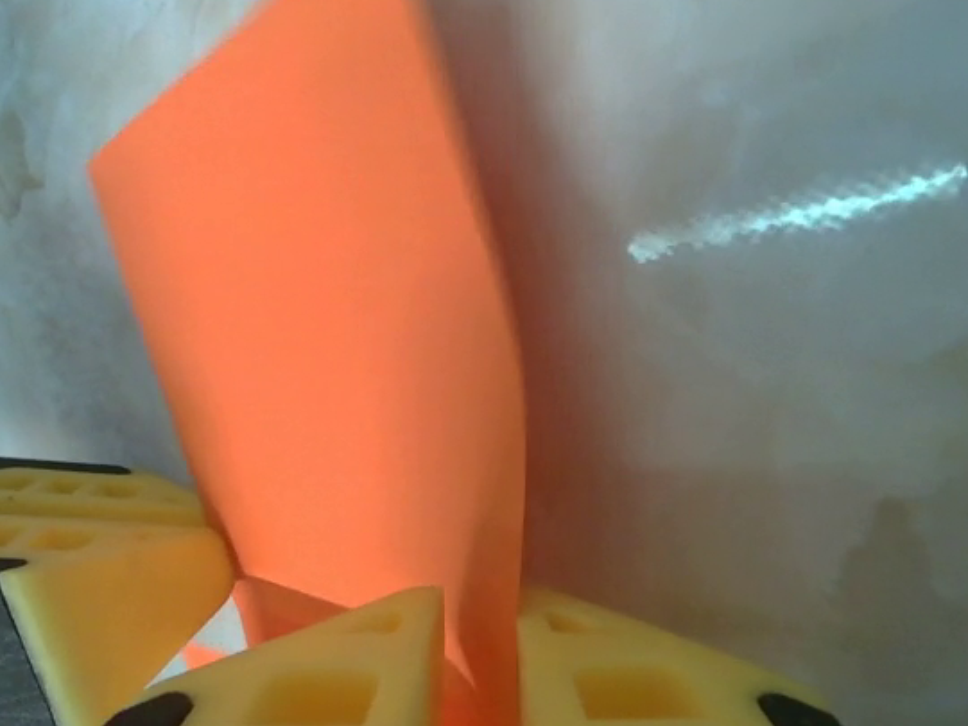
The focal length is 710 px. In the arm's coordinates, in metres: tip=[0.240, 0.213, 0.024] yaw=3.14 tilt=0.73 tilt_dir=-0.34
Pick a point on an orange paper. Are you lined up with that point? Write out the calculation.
Orange paper: pixel (291, 210)
Spot straight below the gripper: (546, 570)
Offset right in the image ≈ -0.042 m
Offset up in the image ≈ 0.052 m
Image right, in the arm's axes = (cos(yaw), sin(yaw)) = (cos(3.14), sin(3.14)) = (-1.000, 0.002)
Image up, in the arm's axes = (-sin(yaw), cos(yaw)) = (-0.002, -1.000)
Move = offset right × image right + offset up × image up = -0.042 × (-1.000, 0.002) + 0.052 × (-0.002, -1.000) = (0.042, -0.052) m
Target = tip + move = (0.240, 0.213) + (0.042, -0.052) = (0.282, 0.161) m
Length of the move = √(0.042² + (-0.052)²) = 0.067 m
Lined up (within 0.02 m)? 0.067 ≥ 0.02, so no
